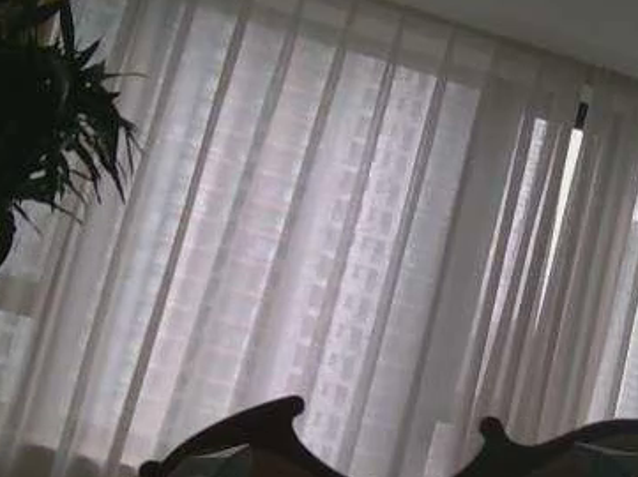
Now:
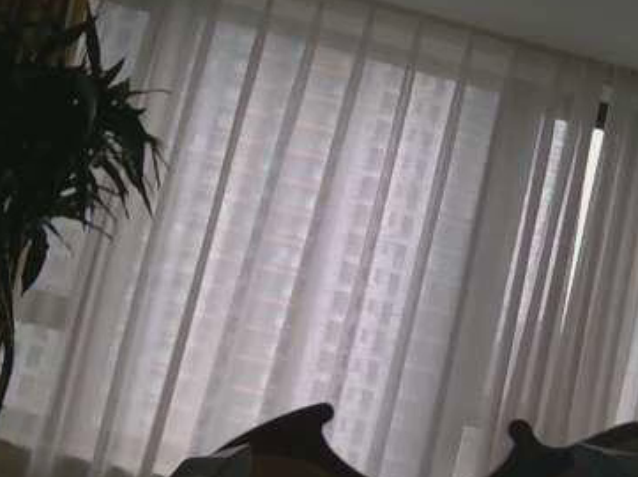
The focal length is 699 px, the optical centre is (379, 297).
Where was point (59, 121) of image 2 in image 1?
[30, 101]
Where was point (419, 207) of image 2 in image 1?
[397, 203]
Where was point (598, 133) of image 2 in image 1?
[576, 133]
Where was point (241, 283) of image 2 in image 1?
[215, 273]
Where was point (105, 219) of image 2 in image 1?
[76, 204]
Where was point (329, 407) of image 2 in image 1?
[300, 400]
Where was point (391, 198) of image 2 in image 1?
[369, 193]
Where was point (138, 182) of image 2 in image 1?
[111, 167]
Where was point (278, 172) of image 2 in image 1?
[255, 162]
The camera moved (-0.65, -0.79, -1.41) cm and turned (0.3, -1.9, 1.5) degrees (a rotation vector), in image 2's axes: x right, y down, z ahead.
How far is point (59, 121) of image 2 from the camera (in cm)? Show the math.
Same point in image 1: (30, 101)
Lens distortion: small
Without the rotation = (30, 101) rotated by (-0.3, 1.9, -1.5) degrees = (54, 117)
Parallax in x = 54 - 59 = -5 px, too small to triangulate
Depth by eye ≈ 167.2 cm
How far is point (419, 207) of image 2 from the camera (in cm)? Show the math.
Same point in image 1: (397, 203)
Lens distortion: small
Without the rotation = (397, 203) rotated by (-0.3, 1.9, -1.5) degrees = (418, 206)
Parallax in x = 418 - 419 = -1 px, too small to triangulate
Depth by eye ≈ 257.0 cm
